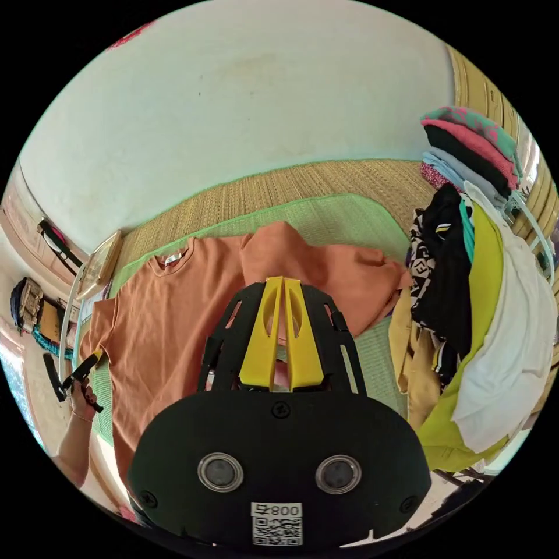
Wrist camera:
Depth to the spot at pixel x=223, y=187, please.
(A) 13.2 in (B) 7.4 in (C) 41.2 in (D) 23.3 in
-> (D)
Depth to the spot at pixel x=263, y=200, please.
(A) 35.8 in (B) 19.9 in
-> (B)
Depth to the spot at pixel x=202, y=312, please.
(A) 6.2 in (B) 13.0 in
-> (B)
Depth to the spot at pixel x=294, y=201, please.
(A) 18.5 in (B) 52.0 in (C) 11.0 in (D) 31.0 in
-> (A)
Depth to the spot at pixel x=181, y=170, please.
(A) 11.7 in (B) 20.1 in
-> (B)
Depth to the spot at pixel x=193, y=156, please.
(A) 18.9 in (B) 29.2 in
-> (A)
